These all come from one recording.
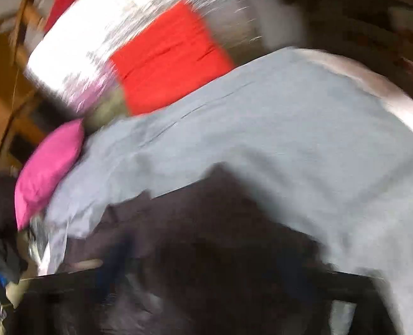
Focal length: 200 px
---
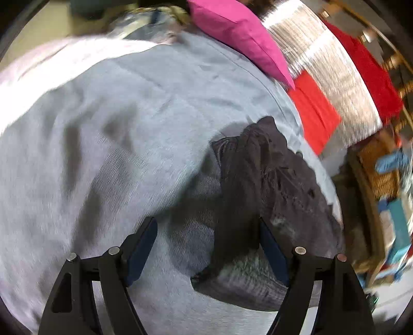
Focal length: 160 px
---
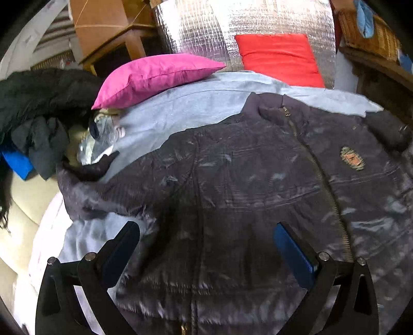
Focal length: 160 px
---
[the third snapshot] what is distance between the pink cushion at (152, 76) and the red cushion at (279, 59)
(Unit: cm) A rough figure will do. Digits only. 58
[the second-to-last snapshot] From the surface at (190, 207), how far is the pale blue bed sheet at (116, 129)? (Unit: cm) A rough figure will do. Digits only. 11
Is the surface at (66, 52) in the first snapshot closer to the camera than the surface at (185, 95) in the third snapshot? no
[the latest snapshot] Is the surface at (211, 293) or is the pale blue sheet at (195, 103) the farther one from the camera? pale blue sheet at (195, 103)
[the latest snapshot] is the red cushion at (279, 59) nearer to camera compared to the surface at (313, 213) no
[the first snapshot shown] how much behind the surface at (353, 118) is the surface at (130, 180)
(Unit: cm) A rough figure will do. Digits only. 17
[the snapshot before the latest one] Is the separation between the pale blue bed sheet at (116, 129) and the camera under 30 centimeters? yes
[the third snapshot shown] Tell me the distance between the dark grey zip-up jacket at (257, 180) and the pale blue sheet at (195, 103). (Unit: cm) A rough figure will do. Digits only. 33
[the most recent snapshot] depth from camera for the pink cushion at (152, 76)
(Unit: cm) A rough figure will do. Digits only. 35
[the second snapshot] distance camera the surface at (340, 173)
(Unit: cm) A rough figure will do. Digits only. 93
